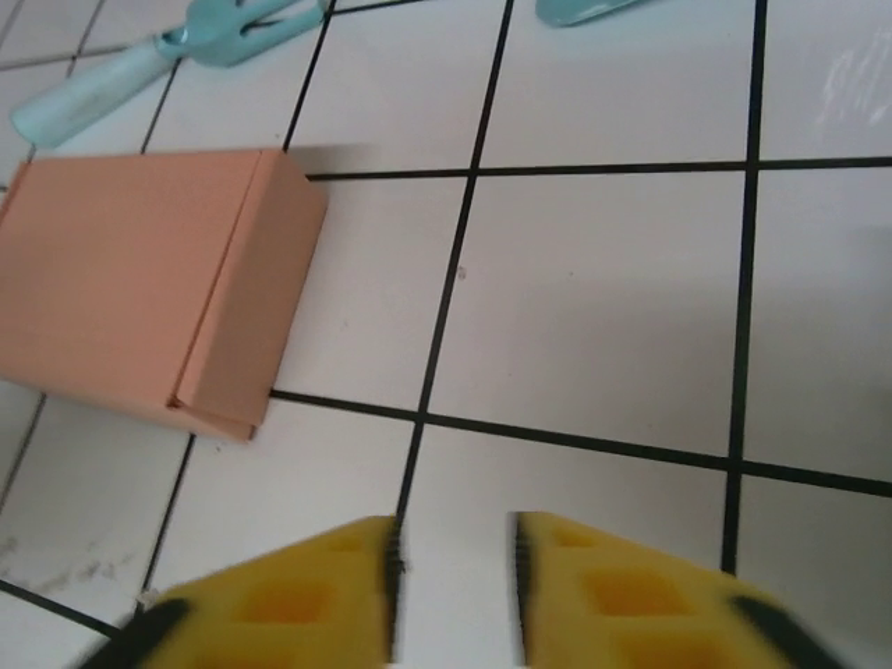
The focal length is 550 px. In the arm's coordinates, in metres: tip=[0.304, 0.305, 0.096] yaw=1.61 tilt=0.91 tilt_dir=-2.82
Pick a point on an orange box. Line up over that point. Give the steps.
Orange box: at (154, 271)
Going straight down, the gripper lands at: (552, 553)
Offset right in the picture: about -0.131 m
Offset up in the picture: about 0.100 m
Picture right, in the arm's axes = (cos(yaw), sin(yaw)) = (cos(1.61), sin(1.61)) = (-0.039, 0.999)
Picture up, in the arm's axes = (-sin(yaw), cos(yaw)) = (-0.999, -0.039)
Move = offset right * picture right + offset up * picture up = -0.131 * (-0.039, 0.999) + 0.100 * (-0.999, -0.039) = (-0.095, -0.135) m
New position = tip + move = (0.304, 0.305) + (-0.095, -0.135) = (0.209, 0.170) m
Distance to move = sqrt((-0.095)^2 + (-0.135)^2) = 0.165 m
Lined up before the move (within 0.02 m)? 0.165 >= 0.02, so no
